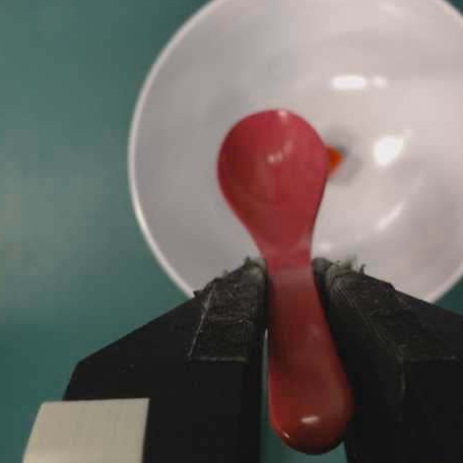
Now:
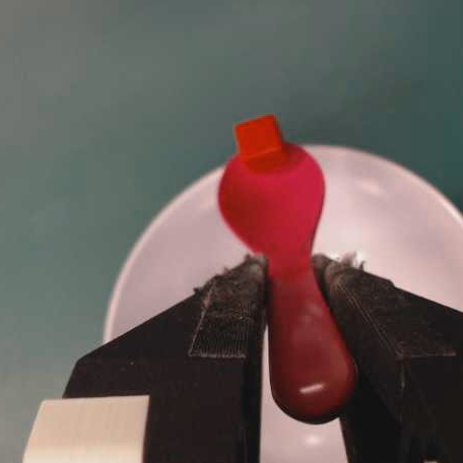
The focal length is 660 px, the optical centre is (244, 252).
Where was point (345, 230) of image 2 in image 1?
[362, 53]
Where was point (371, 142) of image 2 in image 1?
out of view
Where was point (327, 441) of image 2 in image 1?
[332, 257]
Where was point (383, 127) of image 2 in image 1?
out of view
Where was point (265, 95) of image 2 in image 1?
out of view
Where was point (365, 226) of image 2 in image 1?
[382, 50]
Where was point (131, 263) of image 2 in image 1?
[147, 86]
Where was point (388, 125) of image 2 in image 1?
out of view
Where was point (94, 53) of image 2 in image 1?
out of view
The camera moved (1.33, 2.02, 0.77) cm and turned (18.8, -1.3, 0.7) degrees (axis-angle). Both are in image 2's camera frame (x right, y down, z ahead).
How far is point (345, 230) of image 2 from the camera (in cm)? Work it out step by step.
In image 1: (362, 53)
Lens distortion: small
Without the rotation = (362, 53) rotated by (-18.8, 1.3, -0.7) degrees = (371, 274)
Disparity in y = 274 - 230 = 44 px
Pixels from centre = 274 - 252 = 22 px
Depth = (focal length · move down - pixels from centre · move ahead) / disparity = (660 · 2.02 - 22 · 0.77) / 44 = (1333.2 - 16.94) / 44 = 1316.26 / 44 = 29.9 cm
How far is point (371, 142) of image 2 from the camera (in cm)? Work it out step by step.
In image 1: out of view, so can't triangulate
Depth by eye ≈ 35.3 cm
